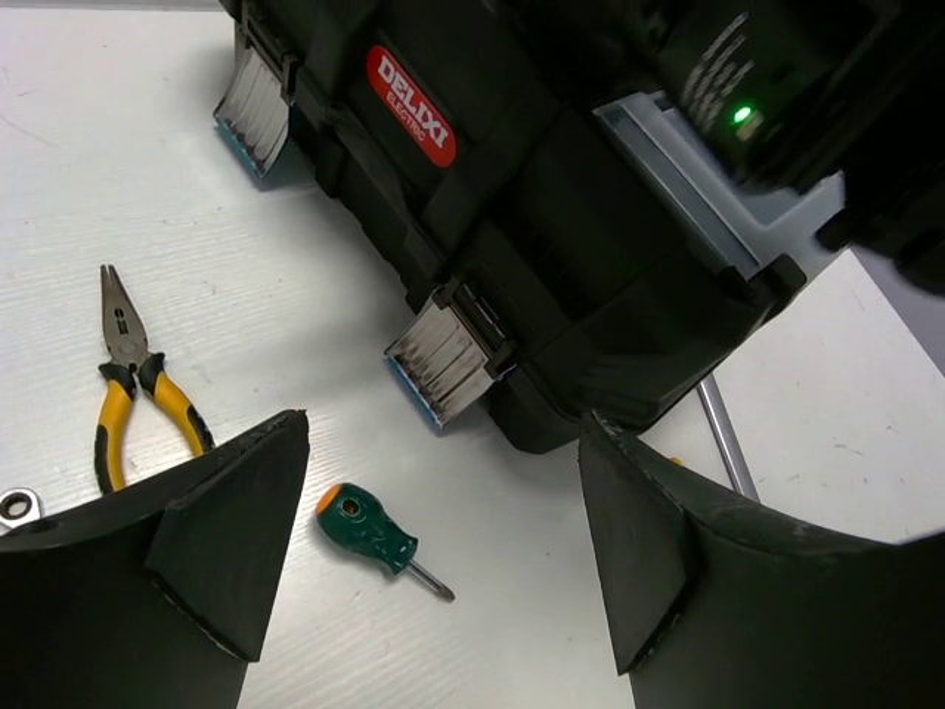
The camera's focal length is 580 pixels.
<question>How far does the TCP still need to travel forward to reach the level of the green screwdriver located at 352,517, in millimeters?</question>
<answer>Approximately 51 mm</answer>
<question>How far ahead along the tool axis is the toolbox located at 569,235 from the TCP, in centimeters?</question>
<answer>Approximately 13.6 cm</answer>
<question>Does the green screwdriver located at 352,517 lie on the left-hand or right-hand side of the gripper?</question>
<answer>Left</answer>
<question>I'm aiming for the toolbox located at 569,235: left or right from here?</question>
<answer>Right</answer>
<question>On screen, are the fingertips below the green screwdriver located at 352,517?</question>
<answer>No</answer>
